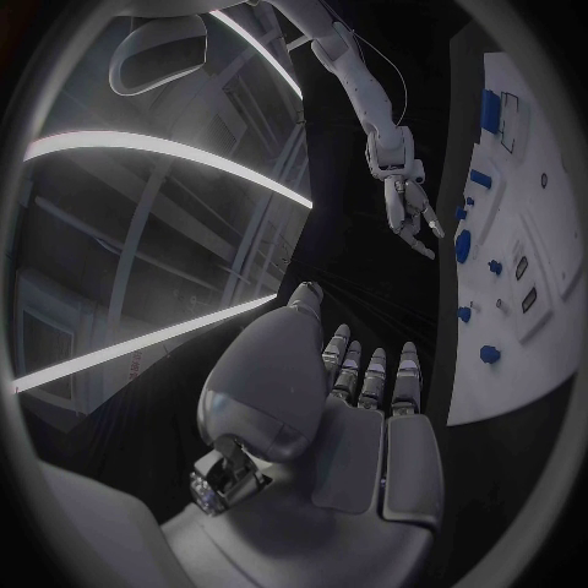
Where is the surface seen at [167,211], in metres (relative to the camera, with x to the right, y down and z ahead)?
(-1.542, -0.798, 1.544)

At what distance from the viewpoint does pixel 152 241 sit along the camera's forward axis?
1.540 m

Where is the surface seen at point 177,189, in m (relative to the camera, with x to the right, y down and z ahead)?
(-1.470, -1.039, 1.587)

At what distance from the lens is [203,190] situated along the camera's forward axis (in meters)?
1.882

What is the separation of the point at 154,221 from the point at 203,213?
25.86 inches

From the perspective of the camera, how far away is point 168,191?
59.17 inches

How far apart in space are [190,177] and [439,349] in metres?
2.547

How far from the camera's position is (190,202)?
177.2 cm

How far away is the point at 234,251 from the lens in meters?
2.440

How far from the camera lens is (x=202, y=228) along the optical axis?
1973mm

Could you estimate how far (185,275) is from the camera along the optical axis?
1975 millimetres

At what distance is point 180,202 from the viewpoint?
166.8 cm

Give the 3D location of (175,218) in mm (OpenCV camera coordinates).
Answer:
(-1481, -749, 1653)

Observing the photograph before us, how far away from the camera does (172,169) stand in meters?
1.466
